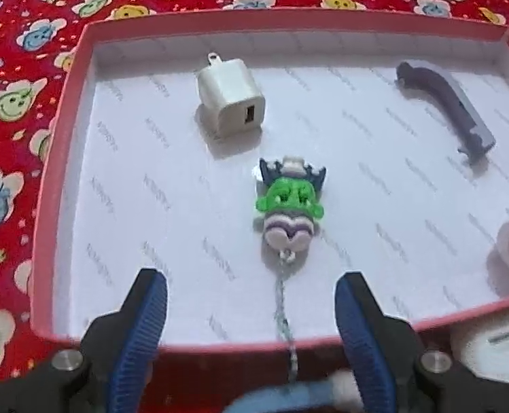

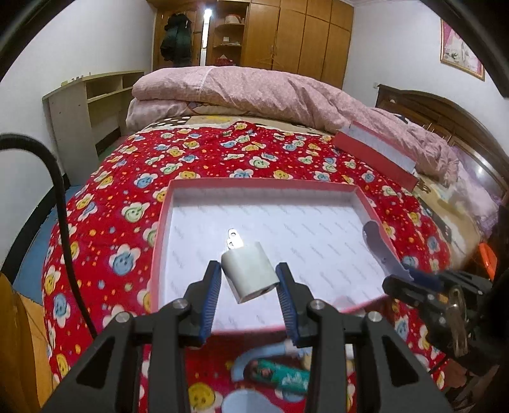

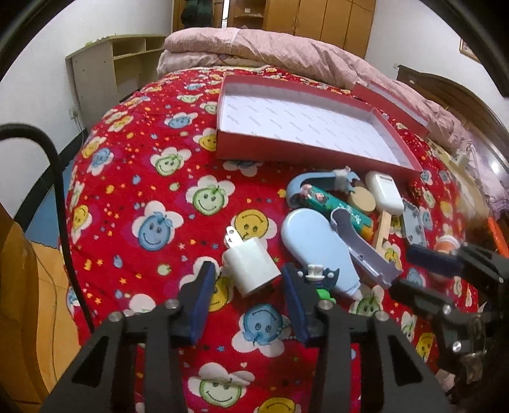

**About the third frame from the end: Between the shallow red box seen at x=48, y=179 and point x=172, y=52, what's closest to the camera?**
shallow red box seen at x=48, y=179

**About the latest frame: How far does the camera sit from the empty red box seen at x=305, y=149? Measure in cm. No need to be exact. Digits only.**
16

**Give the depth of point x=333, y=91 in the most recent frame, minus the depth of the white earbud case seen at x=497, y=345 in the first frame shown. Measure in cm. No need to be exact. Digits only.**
30

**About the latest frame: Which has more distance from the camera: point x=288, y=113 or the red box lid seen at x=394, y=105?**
red box lid seen at x=394, y=105

